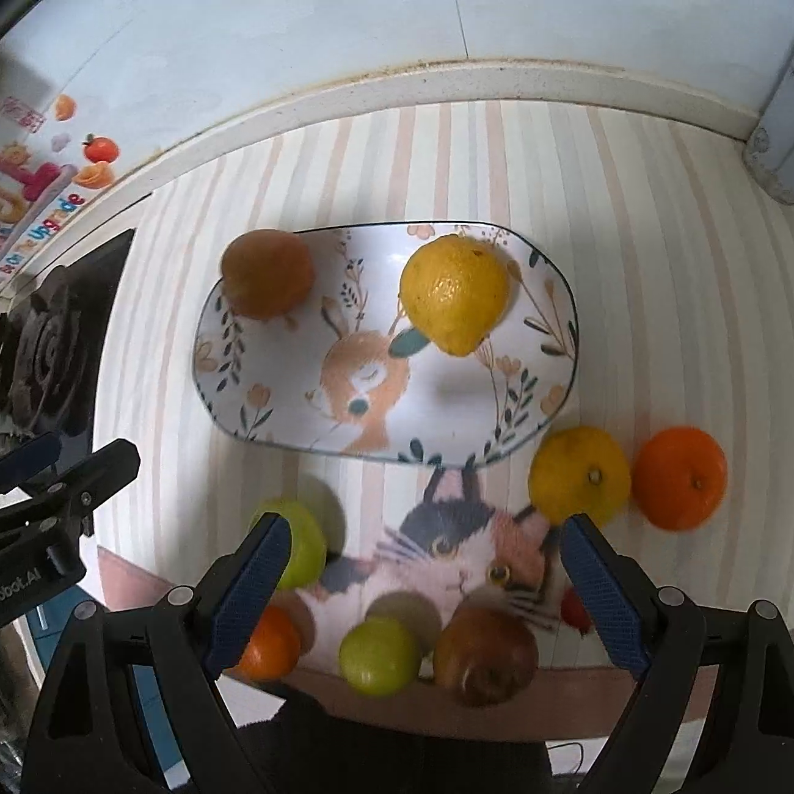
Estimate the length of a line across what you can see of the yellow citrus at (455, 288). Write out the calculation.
True size ≈ 6.1 cm
Edges: (414, 252), (497, 326)
Apparent size = √((497 - 414)² + (326 - 252)²) = 111 px
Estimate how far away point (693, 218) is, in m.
0.22
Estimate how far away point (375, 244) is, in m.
0.24
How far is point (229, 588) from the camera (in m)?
0.07
